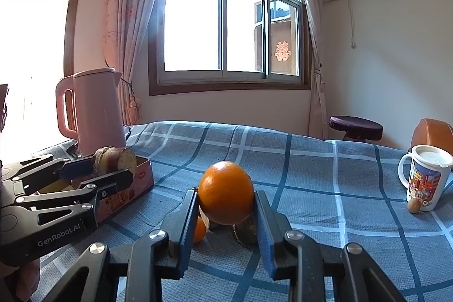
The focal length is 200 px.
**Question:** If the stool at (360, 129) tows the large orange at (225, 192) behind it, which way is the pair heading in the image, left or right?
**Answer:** right

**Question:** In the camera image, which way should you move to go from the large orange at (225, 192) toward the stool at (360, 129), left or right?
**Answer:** right

